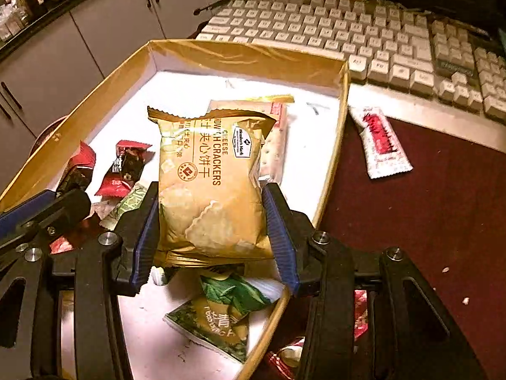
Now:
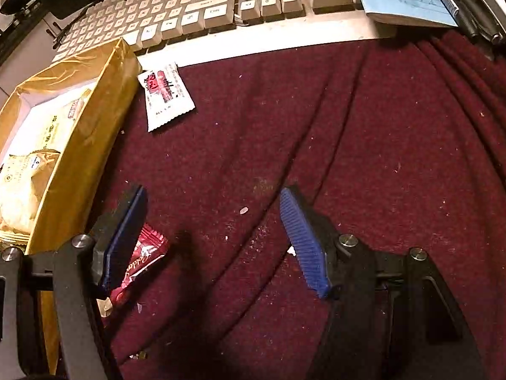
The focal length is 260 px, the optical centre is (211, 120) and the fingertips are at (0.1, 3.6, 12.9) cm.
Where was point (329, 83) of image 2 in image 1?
[496, 185]
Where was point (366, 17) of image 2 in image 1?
out of view
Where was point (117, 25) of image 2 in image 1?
[308, 32]
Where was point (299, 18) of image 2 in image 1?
[474, 115]
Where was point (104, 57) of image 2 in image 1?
[309, 66]
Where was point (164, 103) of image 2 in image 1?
[384, 152]
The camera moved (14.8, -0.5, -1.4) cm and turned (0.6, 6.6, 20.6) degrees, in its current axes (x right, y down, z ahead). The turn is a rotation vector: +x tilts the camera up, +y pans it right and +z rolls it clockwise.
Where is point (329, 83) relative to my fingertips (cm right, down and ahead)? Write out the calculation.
Match in image 1: (496, 185)
Lens distortion: too large to triangulate
Depth ≈ 15.2 cm
Right of the camera ≈ 7.5 cm
Down from the camera ≈ -2.4 cm
From the fingertips = (right, down, depth) - fingertips = (7.5, -2.4, 15.2) - (0.1, 3.6, 12.9) = (7.4, -6.0, 2.3) cm
Would closing now pinch that exact spot? no
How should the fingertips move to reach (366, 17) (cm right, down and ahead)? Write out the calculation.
Match in image 1: out of view, so can't triangulate
Depth ≈ 17.0 cm
Right of the camera ≈ 12.4 cm
Down from the camera ≈ -8.3 cm
From the fingertips = (right, down, depth) - fingertips = (12.4, -8.3, 17.0) - (0.1, 3.6, 12.9) = (12.3, -11.9, 4.1) cm
Would closing now pinch that exact spot? no
